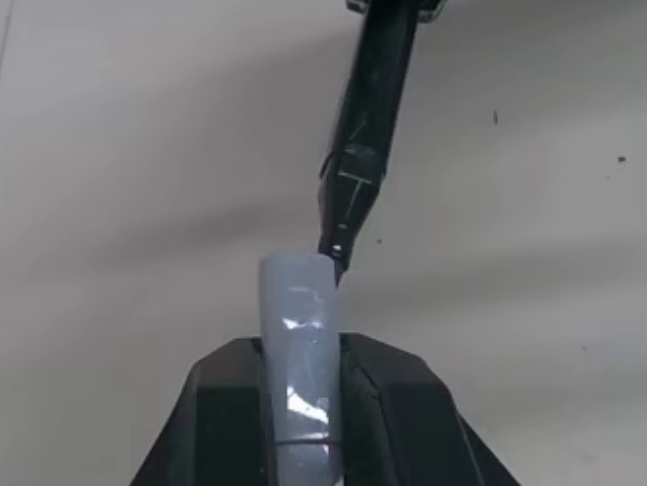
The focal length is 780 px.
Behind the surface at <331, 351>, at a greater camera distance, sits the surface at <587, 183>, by 15.4 centimeters.
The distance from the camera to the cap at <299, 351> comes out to 9.3 centimeters.
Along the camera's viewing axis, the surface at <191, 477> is 6.8 centimeters out.
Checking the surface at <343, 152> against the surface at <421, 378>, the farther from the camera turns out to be the surface at <343, 152>.
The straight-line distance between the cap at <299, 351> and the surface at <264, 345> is 0.5 centimeters.
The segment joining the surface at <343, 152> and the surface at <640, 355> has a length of 13.4 centimeters.
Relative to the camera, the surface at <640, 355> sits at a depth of 21.3 centimeters.
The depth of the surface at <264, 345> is 9.5 centimeters.
